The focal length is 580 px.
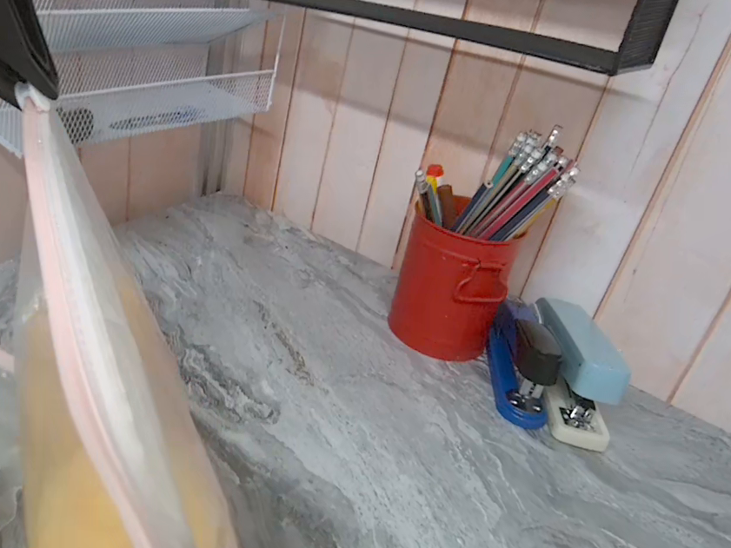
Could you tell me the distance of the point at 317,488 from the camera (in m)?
0.410

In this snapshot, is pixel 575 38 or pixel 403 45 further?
pixel 403 45

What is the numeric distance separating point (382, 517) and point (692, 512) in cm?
22.9

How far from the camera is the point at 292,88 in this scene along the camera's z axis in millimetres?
763

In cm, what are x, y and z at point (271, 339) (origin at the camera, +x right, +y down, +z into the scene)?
(-9.3, 5.7, 54.6)

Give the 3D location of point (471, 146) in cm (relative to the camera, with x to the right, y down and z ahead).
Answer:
(10.1, -12.6, 66.4)

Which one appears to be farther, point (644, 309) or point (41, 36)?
point (644, 309)

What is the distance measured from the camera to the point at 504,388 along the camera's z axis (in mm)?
548

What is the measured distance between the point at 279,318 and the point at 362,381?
0.108m

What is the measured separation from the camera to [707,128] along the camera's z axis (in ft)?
1.846

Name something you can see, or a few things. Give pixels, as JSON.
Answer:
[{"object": "clear zipper bag", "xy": [122, 398]}]

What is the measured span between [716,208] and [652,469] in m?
0.208

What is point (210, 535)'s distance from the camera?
0.088 m

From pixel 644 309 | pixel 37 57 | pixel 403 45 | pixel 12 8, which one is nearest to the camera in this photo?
pixel 12 8

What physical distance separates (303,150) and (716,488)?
1.694 ft

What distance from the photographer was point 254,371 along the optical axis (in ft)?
1.640

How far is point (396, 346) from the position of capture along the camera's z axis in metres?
0.584

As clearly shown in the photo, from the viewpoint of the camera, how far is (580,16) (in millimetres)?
585
